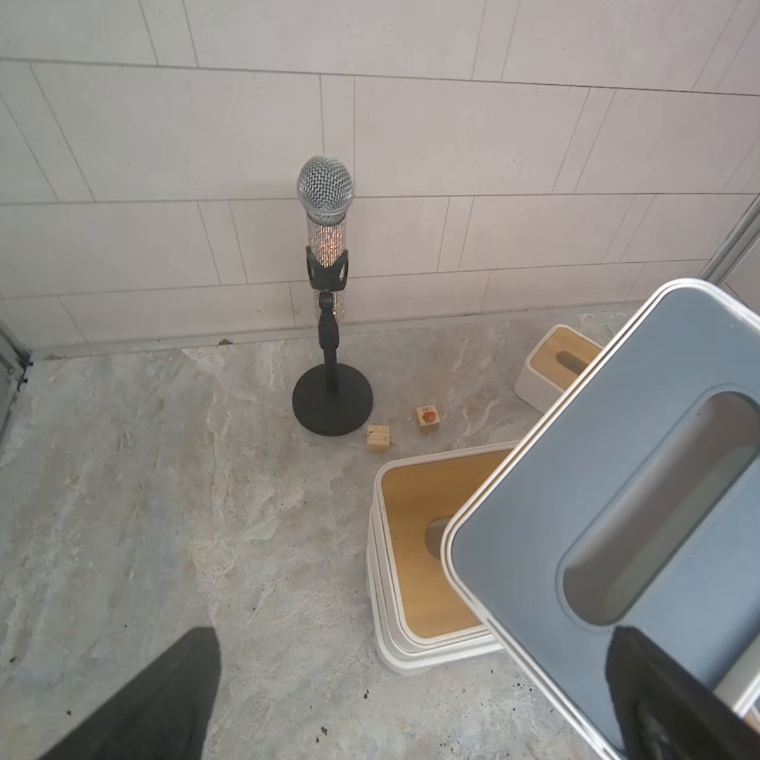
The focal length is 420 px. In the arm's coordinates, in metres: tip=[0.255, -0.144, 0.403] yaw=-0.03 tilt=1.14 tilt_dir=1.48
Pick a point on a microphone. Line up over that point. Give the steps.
Microphone: pixel (324, 191)
Spot straight below the gripper: (364, 727)
Offset right in the picture ~ -0.070 m
Offset up in the picture ~ 0.347 m
Picture right, in the arm's axes = (cos(yaw), sin(yaw)) = (cos(-0.03), sin(-0.03)) = (1.000, -0.030)
Picture up, in the arm's axes = (-sin(yaw), cos(yaw)) = (0.030, 1.000)
Move = offset right * picture right + offset up * picture up = -0.070 * (1.000, -0.030) + 0.347 * (0.030, 1.000) = (-0.060, 0.349) m
Target = tip + move = (0.255, -0.144) + (-0.060, 0.349) = (0.195, 0.205) m
Length of the move = sqrt((-0.060)**2 + 0.349**2) = 0.354 m
Lined up before the move (within 0.02 m)? 0.354 >= 0.02, so no
